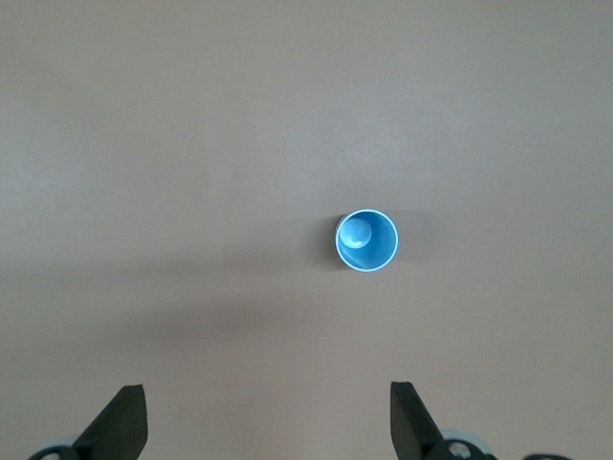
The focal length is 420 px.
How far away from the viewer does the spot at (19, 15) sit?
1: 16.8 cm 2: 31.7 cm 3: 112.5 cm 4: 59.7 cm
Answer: 4
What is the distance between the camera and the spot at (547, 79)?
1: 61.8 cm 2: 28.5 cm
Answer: 1
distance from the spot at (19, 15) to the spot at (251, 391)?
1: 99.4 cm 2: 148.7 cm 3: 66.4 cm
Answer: 3
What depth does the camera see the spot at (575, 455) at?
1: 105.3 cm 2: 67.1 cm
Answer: 2
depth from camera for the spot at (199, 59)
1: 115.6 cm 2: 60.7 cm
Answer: 2
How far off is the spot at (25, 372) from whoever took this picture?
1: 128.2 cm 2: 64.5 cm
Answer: 2
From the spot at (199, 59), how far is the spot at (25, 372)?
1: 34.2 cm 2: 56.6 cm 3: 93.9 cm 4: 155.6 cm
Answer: 2
